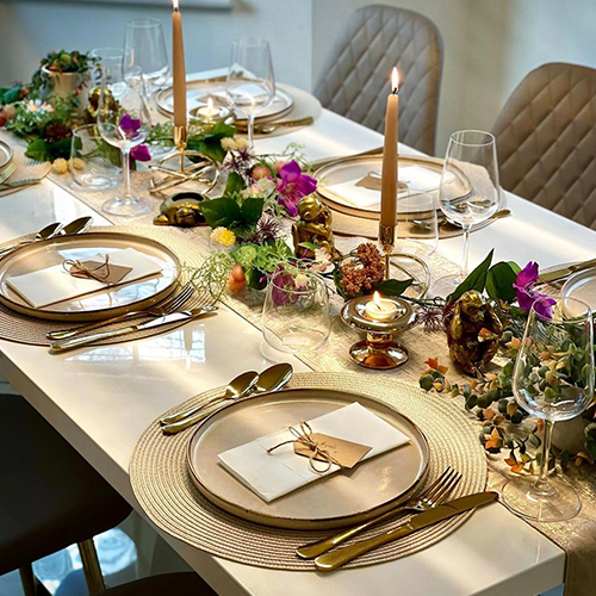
Going by actual dimensions, which is the bigger object here, the crystal water glass at (x=467, y=191) or the folded white napkin at (x=296, y=466)? Reply in plain English.

The crystal water glass, I'd say.

Going by actual dimensions, which is the bigger object here, the gold charger plate at (x=318, y=494) or the round woven placemat at (x=279, y=545)? Reply in plain English.

The round woven placemat, I'd say.

Give your best guess for how wide the crystal water glass at (x=467, y=191) is. Reply in plain English.

I'd estimate 0.08 metres.

